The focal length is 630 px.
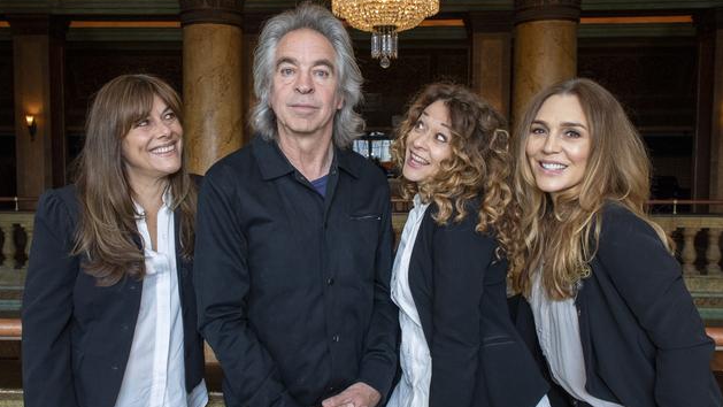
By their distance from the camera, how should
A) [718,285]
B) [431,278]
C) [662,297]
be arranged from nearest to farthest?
[662,297] → [431,278] → [718,285]

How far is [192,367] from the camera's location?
6.35ft

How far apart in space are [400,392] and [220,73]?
6.23 metres

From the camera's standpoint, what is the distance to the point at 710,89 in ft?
39.4

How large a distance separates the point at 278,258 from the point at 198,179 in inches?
19.5

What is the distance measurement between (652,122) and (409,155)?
46.4 ft

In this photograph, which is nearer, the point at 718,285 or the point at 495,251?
the point at 495,251

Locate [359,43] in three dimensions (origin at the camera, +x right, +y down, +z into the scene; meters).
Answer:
(-0.05, -3.33, 13.16)

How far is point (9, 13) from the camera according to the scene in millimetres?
11504

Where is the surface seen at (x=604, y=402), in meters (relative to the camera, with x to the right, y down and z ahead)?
(0.66, 0.54, 1.72)

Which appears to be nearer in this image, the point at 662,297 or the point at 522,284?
the point at 662,297

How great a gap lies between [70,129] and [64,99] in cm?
79

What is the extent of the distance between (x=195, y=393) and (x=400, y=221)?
6.02 m

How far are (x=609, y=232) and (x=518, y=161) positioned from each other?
0.39 metres

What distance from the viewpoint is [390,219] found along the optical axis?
197 centimetres

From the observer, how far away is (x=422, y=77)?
13807 mm

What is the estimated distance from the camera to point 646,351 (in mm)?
1612

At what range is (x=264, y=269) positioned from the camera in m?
1.77

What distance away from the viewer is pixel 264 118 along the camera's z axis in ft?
6.32

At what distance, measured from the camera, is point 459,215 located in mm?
1761

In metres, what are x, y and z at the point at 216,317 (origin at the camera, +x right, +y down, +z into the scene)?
(-0.39, 0.31, 1.70)

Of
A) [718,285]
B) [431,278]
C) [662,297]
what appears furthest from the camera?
[718,285]
